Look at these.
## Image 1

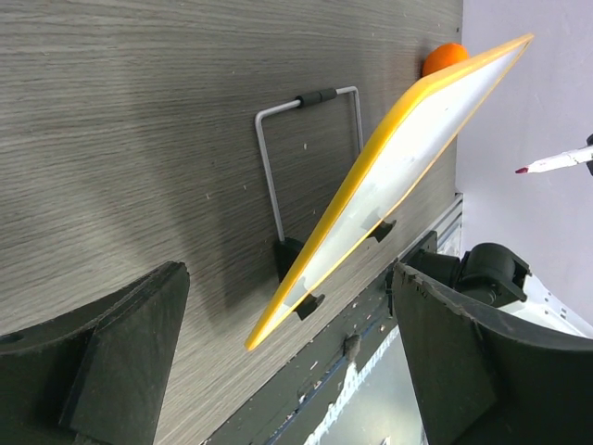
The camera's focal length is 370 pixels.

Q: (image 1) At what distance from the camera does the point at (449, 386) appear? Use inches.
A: 3.8 inches
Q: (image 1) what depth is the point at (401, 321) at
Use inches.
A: 5.3 inches
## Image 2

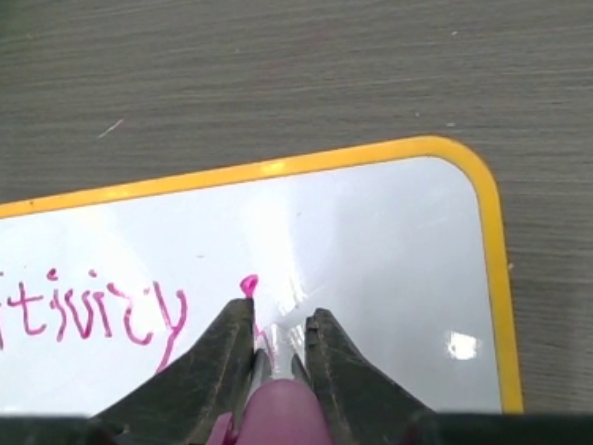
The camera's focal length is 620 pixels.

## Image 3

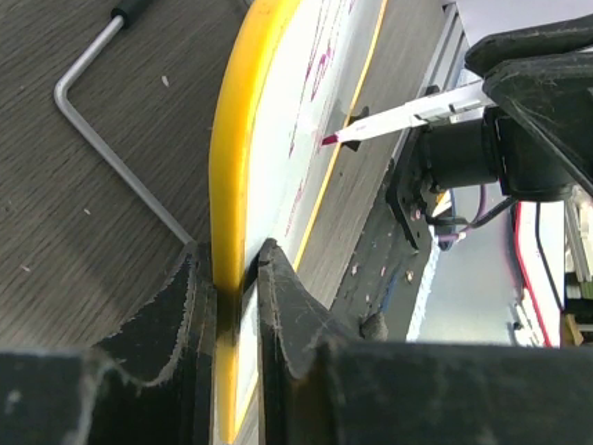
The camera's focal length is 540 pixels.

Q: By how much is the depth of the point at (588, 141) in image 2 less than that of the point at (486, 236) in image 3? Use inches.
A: 16.9 inches
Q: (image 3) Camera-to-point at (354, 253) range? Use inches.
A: 16.2 inches
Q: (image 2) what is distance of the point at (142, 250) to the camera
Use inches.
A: 8.8 inches
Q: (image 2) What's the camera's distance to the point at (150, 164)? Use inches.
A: 16.9 inches
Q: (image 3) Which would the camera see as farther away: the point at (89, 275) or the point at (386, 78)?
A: the point at (386, 78)
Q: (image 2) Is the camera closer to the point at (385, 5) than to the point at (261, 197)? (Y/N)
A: N
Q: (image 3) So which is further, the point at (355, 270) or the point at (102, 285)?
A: the point at (355, 270)
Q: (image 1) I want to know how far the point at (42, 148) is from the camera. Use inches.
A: 6.4 inches
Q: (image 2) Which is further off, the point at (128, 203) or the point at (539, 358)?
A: the point at (539, 358)
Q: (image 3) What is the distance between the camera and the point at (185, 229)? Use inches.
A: 10.2 inches
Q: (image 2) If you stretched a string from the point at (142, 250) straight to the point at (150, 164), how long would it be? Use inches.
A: 8.5 inches
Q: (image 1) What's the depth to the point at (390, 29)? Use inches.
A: 16.8 inches
